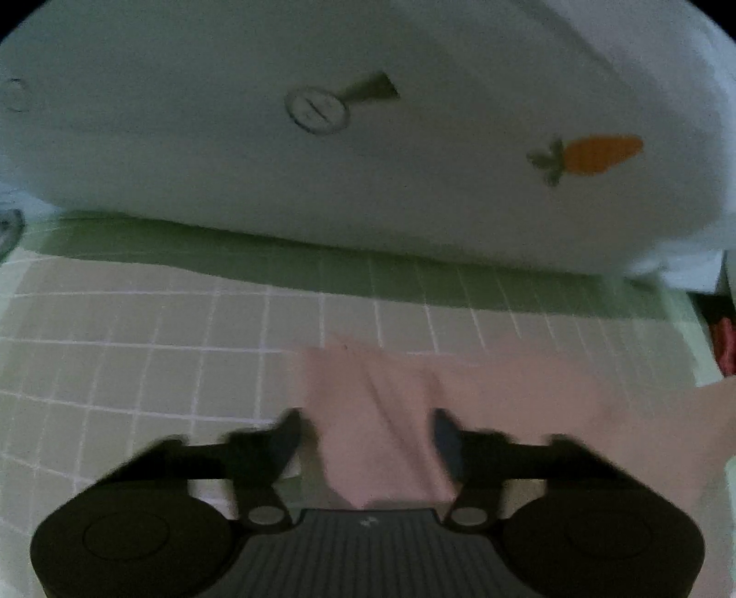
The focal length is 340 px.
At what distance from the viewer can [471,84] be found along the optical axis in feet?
0.332

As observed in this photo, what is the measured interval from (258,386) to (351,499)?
3.04 inches

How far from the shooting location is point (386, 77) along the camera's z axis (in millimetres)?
102

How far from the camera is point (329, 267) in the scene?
23.6 centimetres

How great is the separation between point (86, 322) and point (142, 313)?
0.162 feet

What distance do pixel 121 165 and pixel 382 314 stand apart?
0.640ft

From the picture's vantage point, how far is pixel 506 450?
84 millimetres

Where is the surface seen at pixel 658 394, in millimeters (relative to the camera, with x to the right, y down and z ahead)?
(263, 63, 229)

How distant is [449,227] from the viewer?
191 millimetres

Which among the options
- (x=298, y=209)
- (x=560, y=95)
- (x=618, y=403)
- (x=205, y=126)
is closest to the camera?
(x=560, y=95)

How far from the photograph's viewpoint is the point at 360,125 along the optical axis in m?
0.126

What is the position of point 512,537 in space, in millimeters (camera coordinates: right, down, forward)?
(25, 38, 49)

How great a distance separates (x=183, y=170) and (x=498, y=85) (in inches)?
6.38

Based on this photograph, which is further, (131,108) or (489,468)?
(131,108)

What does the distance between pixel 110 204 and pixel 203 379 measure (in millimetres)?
159

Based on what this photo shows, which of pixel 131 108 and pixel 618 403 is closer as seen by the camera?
pixel 131 108

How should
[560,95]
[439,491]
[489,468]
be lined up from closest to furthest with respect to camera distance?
[489,468], [560,95], [439,491]

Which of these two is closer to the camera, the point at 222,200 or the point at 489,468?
the point at 489,468

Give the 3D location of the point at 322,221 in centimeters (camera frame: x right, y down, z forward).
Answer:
(-3.1, -6.3, 19.3)

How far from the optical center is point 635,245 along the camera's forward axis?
205 mm

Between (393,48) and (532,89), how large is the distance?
56 mm

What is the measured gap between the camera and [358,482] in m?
0.153

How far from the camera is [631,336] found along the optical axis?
0.266 m
